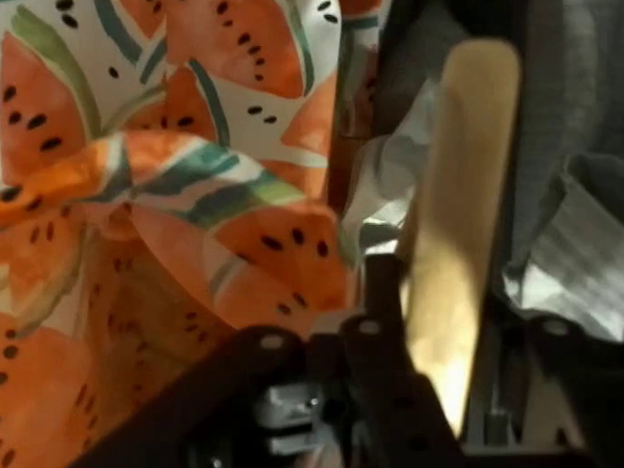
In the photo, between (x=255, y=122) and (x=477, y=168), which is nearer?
(x=477, y=168)

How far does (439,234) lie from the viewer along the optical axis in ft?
0.458

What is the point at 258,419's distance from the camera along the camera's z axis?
0.378 feet

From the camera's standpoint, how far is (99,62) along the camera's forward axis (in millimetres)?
244

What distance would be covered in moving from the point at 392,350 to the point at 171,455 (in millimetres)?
40

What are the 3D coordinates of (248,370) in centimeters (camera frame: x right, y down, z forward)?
(-1.1, 2.3, 11.2)

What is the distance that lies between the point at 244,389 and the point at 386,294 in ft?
0.138

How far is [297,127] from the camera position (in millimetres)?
265

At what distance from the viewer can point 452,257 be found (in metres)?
0.139

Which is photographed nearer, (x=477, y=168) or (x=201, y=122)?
(x=477, y=168)

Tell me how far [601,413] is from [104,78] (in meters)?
0.211

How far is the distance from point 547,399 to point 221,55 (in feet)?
0.625

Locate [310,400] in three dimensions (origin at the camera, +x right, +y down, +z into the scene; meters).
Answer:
(0.000, 0.030, 0.119)

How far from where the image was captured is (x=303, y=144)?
0.266m

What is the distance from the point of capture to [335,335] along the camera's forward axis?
128 mm

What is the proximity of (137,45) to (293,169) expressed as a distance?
7.7cm

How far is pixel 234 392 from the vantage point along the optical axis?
107 mm

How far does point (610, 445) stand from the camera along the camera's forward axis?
3.42 inches

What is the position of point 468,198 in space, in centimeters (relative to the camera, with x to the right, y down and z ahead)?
(3.2, -0.7, 13.8)

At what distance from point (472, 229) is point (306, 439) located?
0.178 ft
